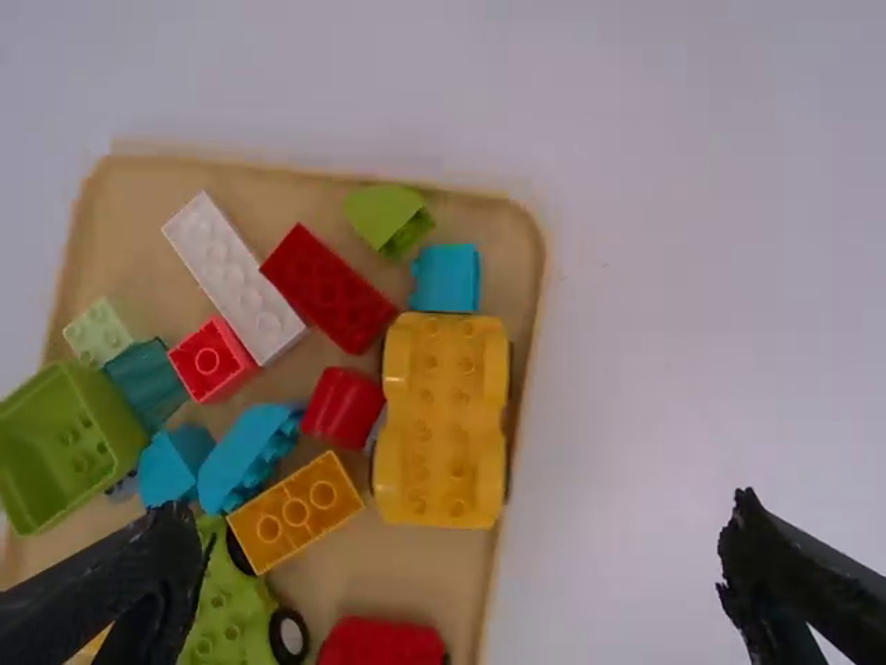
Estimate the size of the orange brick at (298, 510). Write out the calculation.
Physical size ≈ 6.4 cm
Opposite edges: (240, 548), (349, 478)
Apparent size = √((349 − 240)² + (548 − 478)²) = 130 px
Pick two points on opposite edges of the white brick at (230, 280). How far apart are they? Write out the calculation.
Physical size ≈ 3.3 cm
Opposite edges: (208, 297), (257, 261)
Apparent size = √((257 − 208)² + (297 − 261)²) = 61 px
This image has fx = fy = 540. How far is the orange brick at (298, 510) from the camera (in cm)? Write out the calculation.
Depth = focal length × physical size ÷ apparent size = 540 × 6.4 ÷ 130 = 26.6 cm
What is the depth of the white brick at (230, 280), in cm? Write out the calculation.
Depth = focal length × physical size ÷ apparent size = 540 × 3.3 ÷ 61 = 29.2 cm
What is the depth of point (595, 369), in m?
0.273
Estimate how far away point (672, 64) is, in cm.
28.2
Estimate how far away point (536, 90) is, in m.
0.292
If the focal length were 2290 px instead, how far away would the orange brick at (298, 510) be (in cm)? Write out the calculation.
Depth = focal length × physical size ÷ apparent size = 2290 × 6.4 ÷ 130 = 112.7 cm
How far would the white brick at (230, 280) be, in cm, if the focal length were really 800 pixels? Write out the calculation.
Depth = focal length × physical size ÷ apparent size = 800 × 3.3 ÷ 61 = 43.3 cm
